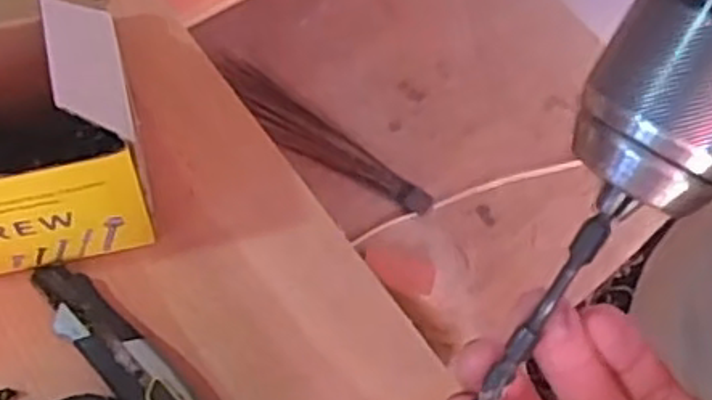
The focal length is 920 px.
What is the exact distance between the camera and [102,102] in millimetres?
442

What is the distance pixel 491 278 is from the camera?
1.407 m

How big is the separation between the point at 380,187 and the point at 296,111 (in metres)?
0.198

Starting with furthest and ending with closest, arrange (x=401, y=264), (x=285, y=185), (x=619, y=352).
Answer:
(x=401, y=264)
(x=285, y=185)
(x=619, y=352)

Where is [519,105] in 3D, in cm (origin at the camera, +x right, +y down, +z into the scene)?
(27.6, -15.9, 156.9)

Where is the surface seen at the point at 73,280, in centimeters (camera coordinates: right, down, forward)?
(-15.9, 4.5, 50.9)

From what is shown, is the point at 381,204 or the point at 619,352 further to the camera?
the point at 381,204

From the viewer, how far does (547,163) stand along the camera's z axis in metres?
1.509

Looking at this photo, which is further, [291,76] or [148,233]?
[291,76]

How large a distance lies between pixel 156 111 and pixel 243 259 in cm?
11.7

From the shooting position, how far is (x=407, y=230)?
1440 mm

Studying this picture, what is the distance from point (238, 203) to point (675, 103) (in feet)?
1.245

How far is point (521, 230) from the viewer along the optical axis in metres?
1.467

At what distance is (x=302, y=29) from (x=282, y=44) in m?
0.049

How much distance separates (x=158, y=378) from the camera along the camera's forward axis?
0.478 m

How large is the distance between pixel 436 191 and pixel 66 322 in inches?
39.99

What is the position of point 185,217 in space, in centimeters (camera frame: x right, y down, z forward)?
(-10.2, 1.1, 54.8)

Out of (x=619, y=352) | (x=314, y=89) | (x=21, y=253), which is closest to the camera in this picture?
(x=619, y=352)

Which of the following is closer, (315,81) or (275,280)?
(275,280)

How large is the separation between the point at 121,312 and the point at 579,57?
1274 mm

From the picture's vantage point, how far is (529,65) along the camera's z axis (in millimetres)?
1625

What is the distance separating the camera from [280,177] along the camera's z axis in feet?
1.862

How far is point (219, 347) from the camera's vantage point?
0.511 meters
